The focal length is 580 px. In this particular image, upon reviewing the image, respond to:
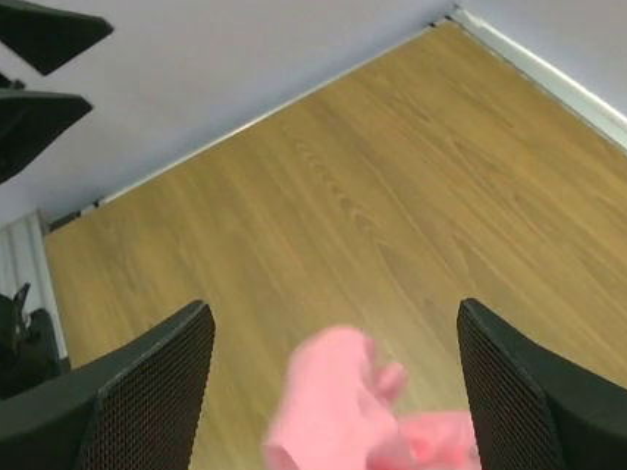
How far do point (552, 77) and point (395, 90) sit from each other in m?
0.218

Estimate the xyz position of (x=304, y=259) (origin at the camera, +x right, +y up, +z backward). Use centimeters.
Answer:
(-1.0, -2.9, -70.3)

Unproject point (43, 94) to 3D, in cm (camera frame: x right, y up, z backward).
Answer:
(-16.6, 8.6, -36.7)

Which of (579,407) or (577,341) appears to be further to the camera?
(577,341)

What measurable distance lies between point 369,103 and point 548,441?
0.789 meters

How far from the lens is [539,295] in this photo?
0.596m

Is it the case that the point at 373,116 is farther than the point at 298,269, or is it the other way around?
the point at 373,116

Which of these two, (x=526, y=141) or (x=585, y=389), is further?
(x=526, y=141)

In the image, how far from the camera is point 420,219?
0.692m

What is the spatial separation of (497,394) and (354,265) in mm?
572

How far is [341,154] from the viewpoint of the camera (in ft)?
2.590

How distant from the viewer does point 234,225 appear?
0.766 m

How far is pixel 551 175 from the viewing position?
2.229 ft

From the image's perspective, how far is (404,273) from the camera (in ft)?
2.150

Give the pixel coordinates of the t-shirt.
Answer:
[373,469]

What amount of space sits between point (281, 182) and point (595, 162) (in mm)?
398

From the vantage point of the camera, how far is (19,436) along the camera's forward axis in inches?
2.75

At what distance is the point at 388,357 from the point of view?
0.601 m
